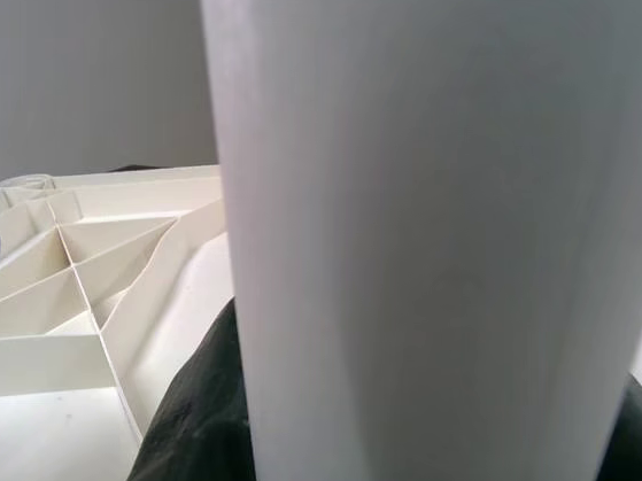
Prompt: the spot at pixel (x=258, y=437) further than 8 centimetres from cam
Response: No

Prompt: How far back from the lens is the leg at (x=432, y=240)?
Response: Maybe 5 centimetres.

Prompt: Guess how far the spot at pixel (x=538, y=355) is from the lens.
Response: Close to 5 centimetres.

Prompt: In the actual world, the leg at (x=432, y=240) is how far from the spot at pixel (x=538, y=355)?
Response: Roughly 2 centimetres in a straight line.

